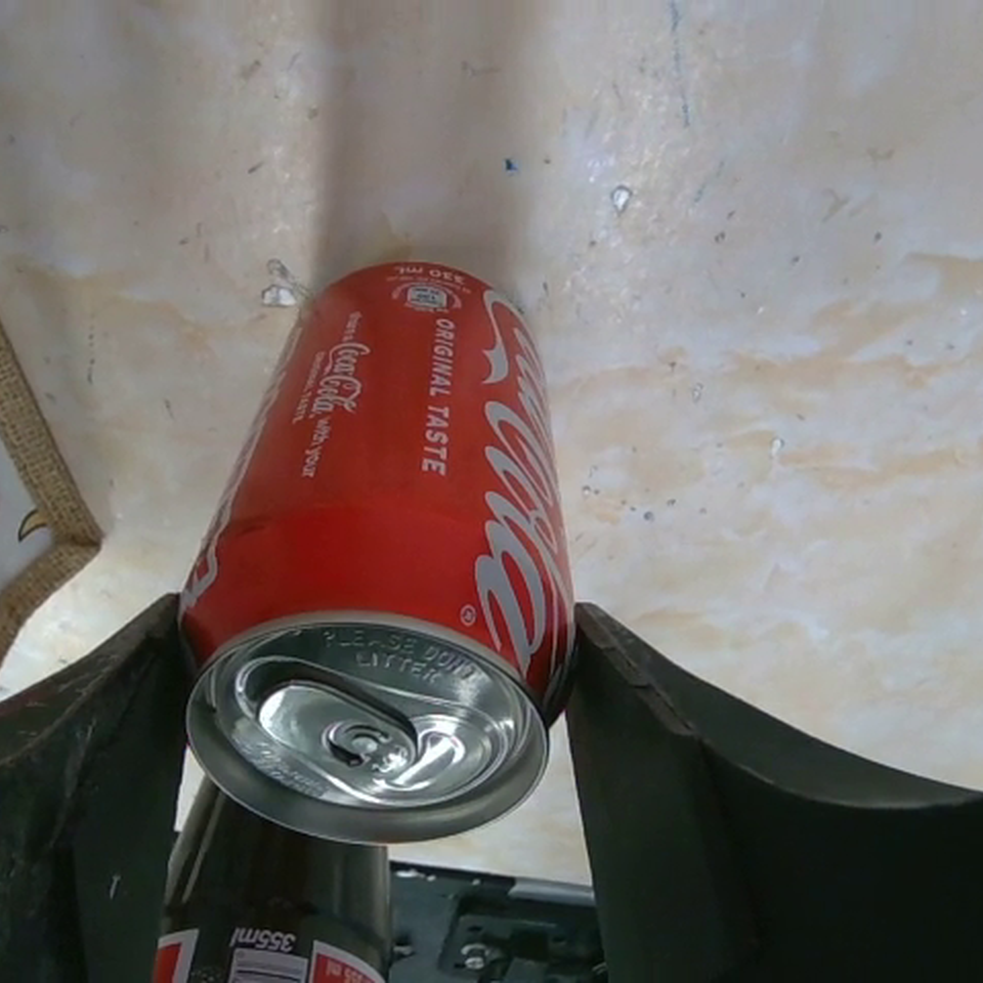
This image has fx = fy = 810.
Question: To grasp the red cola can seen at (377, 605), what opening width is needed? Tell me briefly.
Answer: Maybe 58mm.

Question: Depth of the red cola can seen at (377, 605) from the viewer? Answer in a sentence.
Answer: The red cola can seen at (377, 605) sits about 105mm away.

